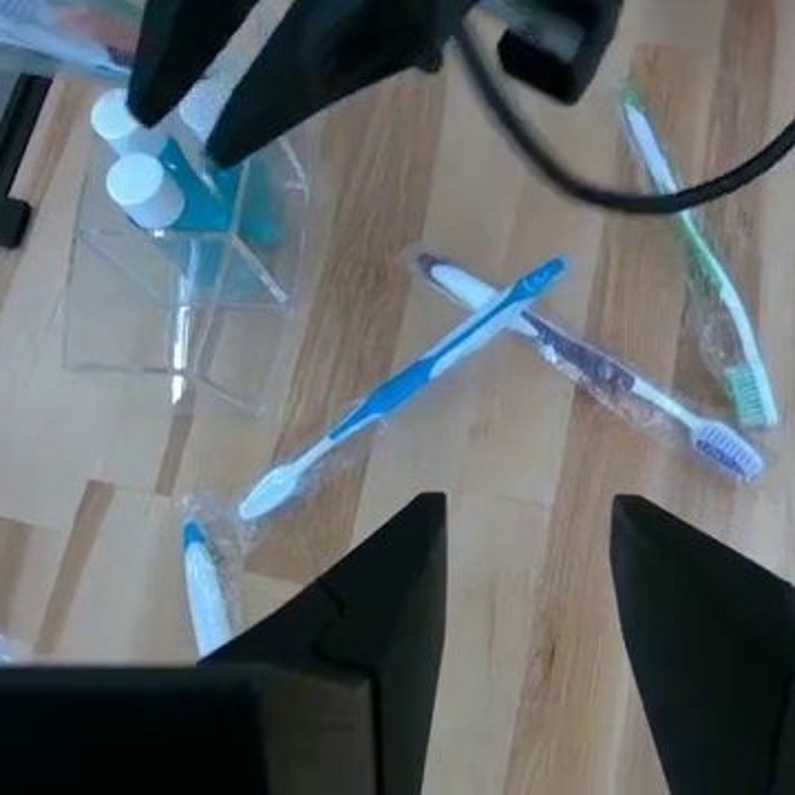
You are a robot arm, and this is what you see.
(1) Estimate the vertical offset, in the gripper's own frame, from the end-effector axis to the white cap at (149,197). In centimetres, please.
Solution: up by 3
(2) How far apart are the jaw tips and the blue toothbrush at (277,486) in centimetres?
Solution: 23
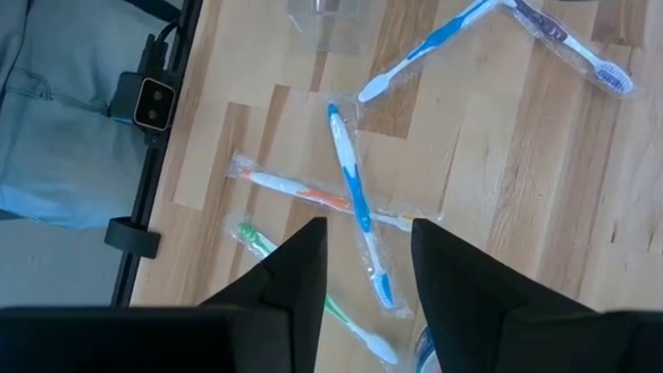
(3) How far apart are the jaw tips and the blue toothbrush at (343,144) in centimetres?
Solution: 22
